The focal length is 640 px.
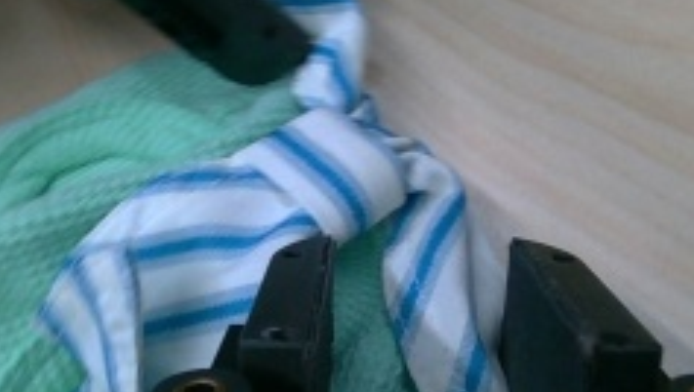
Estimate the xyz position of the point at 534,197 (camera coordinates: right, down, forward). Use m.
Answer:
(0.040, 0.000, 0.134)

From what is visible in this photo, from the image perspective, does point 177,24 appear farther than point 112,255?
Yes

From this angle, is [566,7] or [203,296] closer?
[203,296]

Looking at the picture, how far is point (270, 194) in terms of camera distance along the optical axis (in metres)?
0.097

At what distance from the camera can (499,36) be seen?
15.9cm

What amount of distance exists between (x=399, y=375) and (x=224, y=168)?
0.136ft

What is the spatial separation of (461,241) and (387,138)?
0.025 meters

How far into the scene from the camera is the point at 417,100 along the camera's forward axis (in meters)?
0.154

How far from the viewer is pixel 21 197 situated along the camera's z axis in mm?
150

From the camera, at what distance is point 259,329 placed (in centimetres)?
6.9

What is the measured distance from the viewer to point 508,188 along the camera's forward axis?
137 mm

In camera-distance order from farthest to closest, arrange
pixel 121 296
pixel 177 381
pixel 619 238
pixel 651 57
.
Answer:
pixel 651 57 > pixel 619 238 > pixel 121 296 > pixel 177 381

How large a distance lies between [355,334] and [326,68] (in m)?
0.057

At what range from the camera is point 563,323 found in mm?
73

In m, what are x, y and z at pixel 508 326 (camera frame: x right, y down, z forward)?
(0.023, 0.019, 0.091)

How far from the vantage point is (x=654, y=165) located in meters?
0.132

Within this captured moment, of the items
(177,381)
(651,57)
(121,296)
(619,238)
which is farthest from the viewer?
(651,57)

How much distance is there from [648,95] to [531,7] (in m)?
0.038

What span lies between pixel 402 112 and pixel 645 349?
0.097 meters

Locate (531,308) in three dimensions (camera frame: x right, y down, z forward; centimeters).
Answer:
(2.4, 1.5, 8.3)

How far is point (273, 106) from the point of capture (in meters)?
0.130

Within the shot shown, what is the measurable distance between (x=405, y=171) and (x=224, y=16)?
58 mm
